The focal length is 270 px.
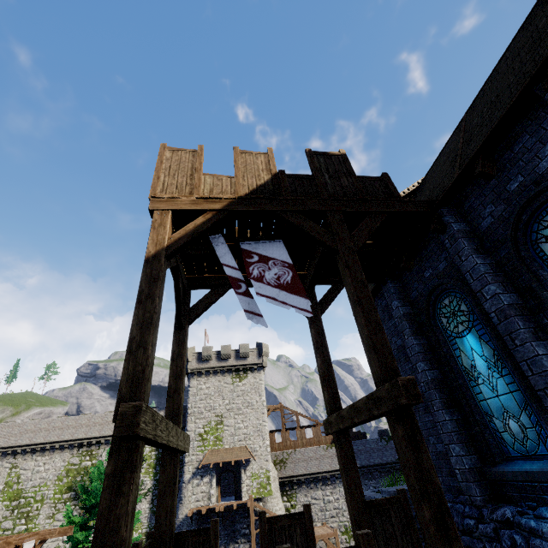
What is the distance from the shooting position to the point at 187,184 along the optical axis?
6461 mm

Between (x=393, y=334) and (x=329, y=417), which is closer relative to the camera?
(x=329, y=417)

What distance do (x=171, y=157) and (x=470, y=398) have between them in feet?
30.9

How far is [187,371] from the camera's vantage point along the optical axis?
3606cm

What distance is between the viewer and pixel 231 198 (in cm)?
618

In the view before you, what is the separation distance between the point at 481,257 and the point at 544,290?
124cm

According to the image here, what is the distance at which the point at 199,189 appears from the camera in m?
6.34

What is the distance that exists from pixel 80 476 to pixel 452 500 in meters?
40.4

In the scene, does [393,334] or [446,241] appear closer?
[446,241]

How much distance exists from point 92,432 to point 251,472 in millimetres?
19986

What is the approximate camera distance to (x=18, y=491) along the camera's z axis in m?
30.2

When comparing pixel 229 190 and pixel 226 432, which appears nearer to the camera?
pixel 229 190

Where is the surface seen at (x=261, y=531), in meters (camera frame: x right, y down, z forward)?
(-0.24, 5.07, 5.39)

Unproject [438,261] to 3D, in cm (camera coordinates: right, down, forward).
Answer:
(443, -33, 736)

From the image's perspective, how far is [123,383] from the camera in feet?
12.5

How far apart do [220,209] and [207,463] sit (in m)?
33.6

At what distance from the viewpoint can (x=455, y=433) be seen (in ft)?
21.5

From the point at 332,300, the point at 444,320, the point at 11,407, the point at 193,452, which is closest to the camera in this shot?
the point at 444,320

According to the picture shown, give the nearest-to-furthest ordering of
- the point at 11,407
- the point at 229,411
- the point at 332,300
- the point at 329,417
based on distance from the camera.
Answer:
1. the point at 329,417
2. the point at 332,300
3. the point at 229,411
4. the point at 11,407

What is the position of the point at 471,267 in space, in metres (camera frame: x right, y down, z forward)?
(4.23, -0.14, 5.87)

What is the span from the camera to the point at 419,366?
758cm

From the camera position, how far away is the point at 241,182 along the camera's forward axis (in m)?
6.65

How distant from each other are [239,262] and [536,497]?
806cm
